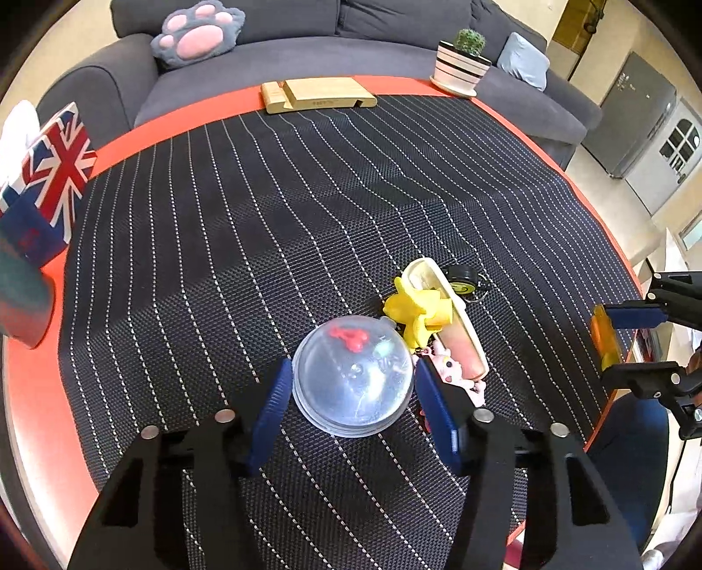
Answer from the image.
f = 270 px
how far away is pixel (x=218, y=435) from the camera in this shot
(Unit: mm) ~65 mm
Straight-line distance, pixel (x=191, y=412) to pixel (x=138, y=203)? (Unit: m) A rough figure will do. ~0.17 m
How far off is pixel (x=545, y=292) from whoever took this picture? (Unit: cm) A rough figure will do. ~18 cm
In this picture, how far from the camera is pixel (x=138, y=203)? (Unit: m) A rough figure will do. ~0.16 m
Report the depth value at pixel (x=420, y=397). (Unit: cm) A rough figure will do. ~10 cm
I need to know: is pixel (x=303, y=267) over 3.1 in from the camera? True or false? true
